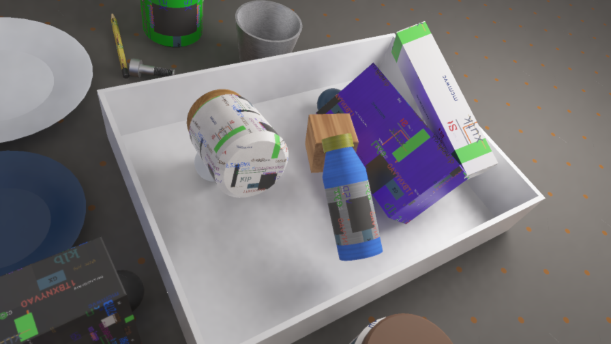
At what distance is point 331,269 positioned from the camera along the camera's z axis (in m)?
0.47

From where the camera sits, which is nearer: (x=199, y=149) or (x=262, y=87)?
(x=199, y=149)

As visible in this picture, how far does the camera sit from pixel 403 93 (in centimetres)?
63.9

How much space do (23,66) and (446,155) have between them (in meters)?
0.52

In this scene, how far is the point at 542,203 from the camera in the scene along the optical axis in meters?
0.59

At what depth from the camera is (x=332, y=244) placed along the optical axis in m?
0.49

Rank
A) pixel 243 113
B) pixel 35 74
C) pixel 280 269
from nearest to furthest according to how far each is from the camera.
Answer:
pixel 243 113 < pixel 280 269 < pixel 35 74

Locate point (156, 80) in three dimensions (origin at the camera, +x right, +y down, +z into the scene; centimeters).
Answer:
(-16.2, -10.0, 47.9)

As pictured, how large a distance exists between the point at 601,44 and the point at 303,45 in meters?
0.64

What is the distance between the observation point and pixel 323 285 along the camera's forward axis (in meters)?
0.46

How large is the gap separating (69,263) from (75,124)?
0.33 metres

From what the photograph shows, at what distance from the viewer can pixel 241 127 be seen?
1.270 ft

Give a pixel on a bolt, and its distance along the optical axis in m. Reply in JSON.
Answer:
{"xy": [147, 69], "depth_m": 0.568}

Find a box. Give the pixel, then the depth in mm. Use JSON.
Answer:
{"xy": [395, 147], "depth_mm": 478}

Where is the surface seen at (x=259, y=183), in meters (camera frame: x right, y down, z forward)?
(-0.043, 0.011, 0.413)

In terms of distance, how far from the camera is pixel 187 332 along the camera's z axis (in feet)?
1.21

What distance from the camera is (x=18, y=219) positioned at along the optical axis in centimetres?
42.9

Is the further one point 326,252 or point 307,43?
point 307,43

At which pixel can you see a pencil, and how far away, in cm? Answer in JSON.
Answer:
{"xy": [119, 47], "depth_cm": 59.3}

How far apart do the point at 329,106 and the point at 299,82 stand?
0.302ft

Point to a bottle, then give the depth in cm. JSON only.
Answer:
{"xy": [349, 201], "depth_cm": 40.9}
